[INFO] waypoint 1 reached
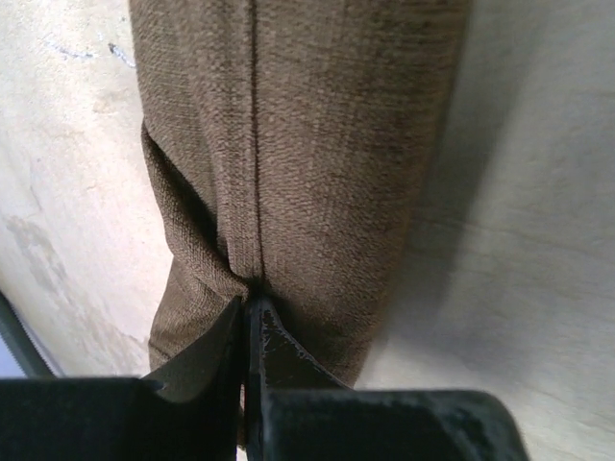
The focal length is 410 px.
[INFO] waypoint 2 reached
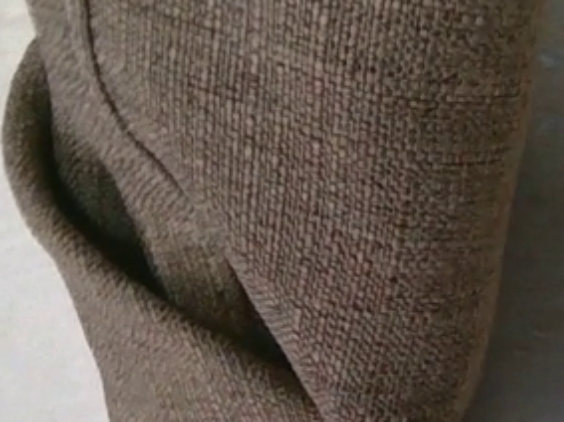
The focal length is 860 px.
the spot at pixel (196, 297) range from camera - 12.7 centimetres.
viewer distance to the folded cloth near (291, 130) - 10.2 centimetres.
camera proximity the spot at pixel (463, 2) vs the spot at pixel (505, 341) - The spot at pixel (463, 2).
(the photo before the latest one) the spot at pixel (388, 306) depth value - 12.9 centimetres.
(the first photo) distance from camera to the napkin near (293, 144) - 11.1 centimetres.
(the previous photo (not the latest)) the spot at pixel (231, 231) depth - 13.4 centimetres.
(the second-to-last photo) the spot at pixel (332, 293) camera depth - 12.9 centimetres.
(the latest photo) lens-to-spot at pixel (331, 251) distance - 10.6 centimetres.
